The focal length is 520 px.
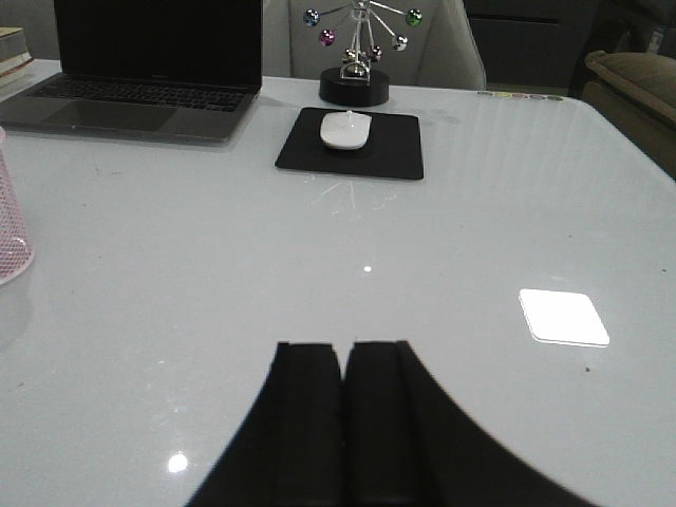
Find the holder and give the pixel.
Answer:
(12,217)

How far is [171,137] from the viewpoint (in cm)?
60.7

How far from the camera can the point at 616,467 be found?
0.277 m

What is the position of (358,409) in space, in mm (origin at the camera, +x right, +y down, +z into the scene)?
(4, 30, 94)

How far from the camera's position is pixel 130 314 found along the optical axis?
1.171ft

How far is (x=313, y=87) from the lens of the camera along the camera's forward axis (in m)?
0.827

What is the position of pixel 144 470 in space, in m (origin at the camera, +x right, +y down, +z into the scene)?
(-0.095, 0.114, 0.261)

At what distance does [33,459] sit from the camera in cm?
26.3

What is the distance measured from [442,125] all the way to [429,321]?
411 mm

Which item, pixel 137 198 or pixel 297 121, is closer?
pixel 137 198

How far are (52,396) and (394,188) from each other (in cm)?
35.9

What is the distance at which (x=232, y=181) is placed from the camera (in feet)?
1.753

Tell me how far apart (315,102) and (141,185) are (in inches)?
13.02

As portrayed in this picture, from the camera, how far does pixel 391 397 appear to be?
97 millimetres

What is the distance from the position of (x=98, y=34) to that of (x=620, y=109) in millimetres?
1238

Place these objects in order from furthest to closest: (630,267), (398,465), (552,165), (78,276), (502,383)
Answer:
1. (552,165)
2. (630,267)
3. (78,276)
4. (502,383)
5. (398,465)

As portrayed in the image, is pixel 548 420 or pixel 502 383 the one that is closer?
pixel 548 420

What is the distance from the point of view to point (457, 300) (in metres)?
0.388
